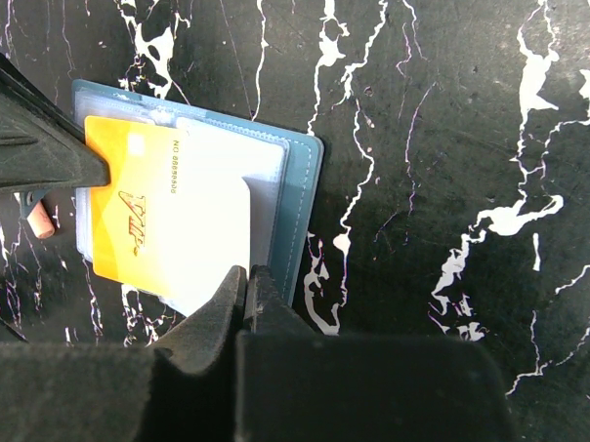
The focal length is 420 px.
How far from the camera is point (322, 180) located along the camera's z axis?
0.531 feet

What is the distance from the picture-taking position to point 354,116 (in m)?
0.150

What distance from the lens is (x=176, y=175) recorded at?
0.188 metres

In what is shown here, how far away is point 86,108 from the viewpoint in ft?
0.743

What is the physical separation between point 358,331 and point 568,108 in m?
0.101

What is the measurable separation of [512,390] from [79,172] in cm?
19.8

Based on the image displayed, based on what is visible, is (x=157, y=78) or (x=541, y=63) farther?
(x=157, y=78)

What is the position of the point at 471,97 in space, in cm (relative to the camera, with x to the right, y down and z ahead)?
(5.2, -3.7, 12.9)

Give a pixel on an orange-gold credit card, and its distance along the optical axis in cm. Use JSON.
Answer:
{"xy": [139, 216], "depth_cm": 20.2}

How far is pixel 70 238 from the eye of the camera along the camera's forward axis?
0.901 feet

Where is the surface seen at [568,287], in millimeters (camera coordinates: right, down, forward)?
(78, 19, 125)

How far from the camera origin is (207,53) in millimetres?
179

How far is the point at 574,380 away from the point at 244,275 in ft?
0.340

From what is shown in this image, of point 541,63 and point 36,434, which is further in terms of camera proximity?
point 541,63

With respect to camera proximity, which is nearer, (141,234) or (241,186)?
(241,186)

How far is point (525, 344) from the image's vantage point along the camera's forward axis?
135mm

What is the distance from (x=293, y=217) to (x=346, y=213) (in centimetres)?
2.3

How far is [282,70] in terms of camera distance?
16.1 centimetres
